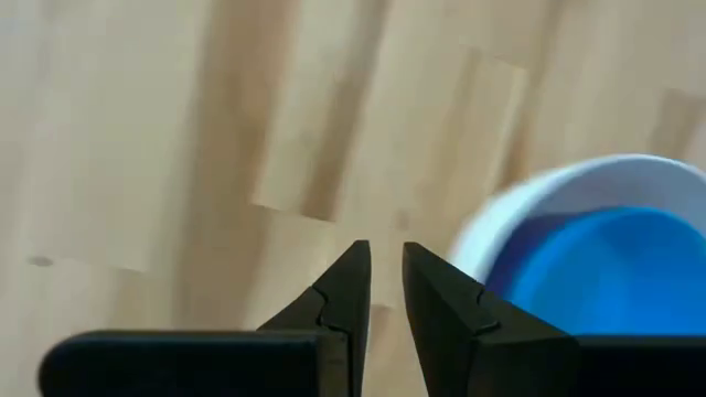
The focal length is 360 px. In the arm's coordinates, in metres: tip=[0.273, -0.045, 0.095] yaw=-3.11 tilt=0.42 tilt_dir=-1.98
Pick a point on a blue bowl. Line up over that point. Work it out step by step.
Blue bowl: pixel (601, 269)
Where the gripper would land: (343, 242)
Gap right in the image ≈ 0.136 m
Gap up in the image ≈ -0.015 m
Image right, in the arm's axes = (cos(yaw), sin(yaw)) = (cos(-3.11), sin(-3.11)) = (-1.000, -0.032)
Image up, in the arm's axes = (-sin(yaw), cos(yaw)) = (0.032, -1.000)
Move = gap right · image right + gap up · image up = 0.136 · (-1.000, -0.032) + (-0.015) · (0.032, -1.000) = (-0.136, 0.011) m
New position = tip + move = (0.273, -0.045) + (-0.136, 0.011) = (0.137, -0.034) m
Length of the move = √((-0.136)² + 0.011²) = 0.136 m
Lined up before moving (within 0.02 m)? 0.136 ≥ 0.02, so no
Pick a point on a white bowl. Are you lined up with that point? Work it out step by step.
White bowl: pixel (621, 180)
Where the gripper would land: (343, 242)
Gap right in the image ≈ 0.121 m
Gap up in the image ≈ 0.030 m
Image right, in the arm's axes = (cos(yaw), sin(yaw)) = (cos(-3.11), sin(-3.11)) = (-1.000, -0.032)
Image up, in the arm's axes = (-sin(yaw), cos(yaw)) = (0.032, -1.000)
Move = gap right · image right + gap up · image up = 0.121 · (-1.000, -0.032) + 0.030 · (0.032, -1.000) = (-0.120, -0.034) m
New position = tip + move = (0.273, -0.045) + (-0.120, -0.034) = (0.153, -0.079) m
Length of the move = √((-0.120)² + (-0.034)²) = 0.125 m
Lined up (within 0.02 m)? 0.125 ≥ 0.02, so no
